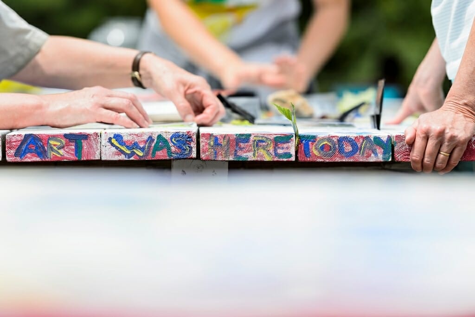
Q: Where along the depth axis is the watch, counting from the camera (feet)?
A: 5.3
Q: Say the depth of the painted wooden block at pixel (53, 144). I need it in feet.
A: 4.1
